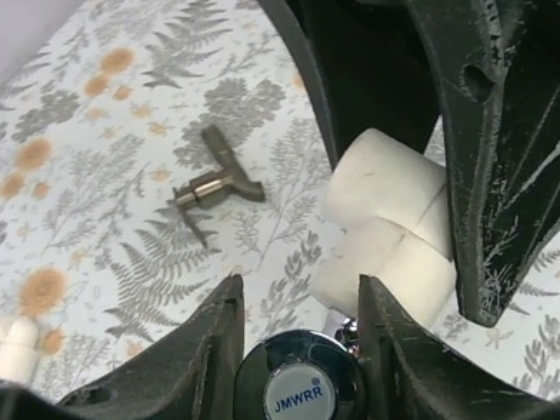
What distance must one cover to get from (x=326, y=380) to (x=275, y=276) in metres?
0.36

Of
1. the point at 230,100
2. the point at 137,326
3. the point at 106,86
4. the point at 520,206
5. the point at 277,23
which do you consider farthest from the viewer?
the point at 106,86

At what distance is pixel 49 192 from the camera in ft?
1.93

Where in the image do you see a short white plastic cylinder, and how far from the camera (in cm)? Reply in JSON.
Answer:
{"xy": [7, 340], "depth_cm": 46.9}

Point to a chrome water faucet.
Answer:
(302, 406)

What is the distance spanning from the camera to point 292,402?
0.383 ft

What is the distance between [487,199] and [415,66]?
7.4cm

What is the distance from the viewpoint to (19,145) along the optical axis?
25.09 inches

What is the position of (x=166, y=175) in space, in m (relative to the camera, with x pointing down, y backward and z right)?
(-0.035, -0.564, -0.112)

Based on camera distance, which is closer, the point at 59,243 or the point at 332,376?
the point at 332,376

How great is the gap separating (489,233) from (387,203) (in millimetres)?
30

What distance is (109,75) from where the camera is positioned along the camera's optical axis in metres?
0.66

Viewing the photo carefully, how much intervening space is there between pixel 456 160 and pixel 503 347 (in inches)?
12.05

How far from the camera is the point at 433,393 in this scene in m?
0.07

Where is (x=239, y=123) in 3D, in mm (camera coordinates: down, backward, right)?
(-88, -577, -41)

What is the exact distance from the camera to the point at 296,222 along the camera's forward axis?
50.0 cm

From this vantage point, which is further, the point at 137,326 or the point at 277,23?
the point at 137,326

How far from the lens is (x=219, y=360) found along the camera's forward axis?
0.340 feet

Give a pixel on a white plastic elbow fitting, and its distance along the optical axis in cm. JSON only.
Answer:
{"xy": [383, 226], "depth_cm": 16.4}

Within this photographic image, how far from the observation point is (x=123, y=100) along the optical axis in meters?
0.64
